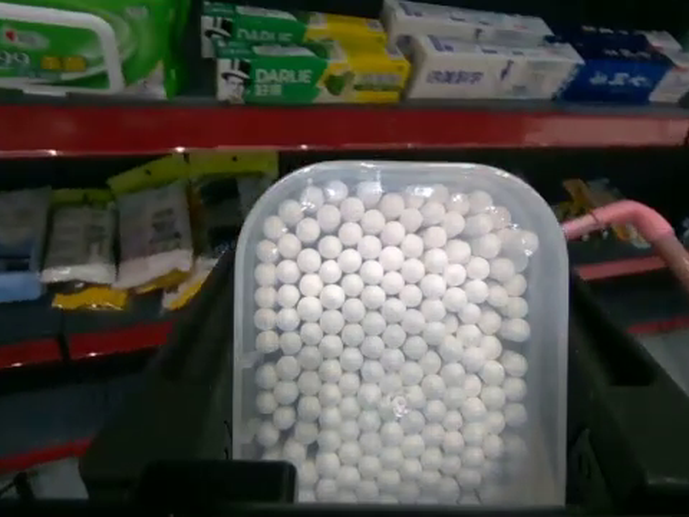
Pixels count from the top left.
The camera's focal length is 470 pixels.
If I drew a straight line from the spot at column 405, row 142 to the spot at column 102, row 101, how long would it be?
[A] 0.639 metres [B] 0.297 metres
B
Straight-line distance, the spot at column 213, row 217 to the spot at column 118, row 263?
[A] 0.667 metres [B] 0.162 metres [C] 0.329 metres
B
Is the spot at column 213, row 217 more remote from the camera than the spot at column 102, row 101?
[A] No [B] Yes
B
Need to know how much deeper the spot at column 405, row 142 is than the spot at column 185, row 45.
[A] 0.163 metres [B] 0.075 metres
B
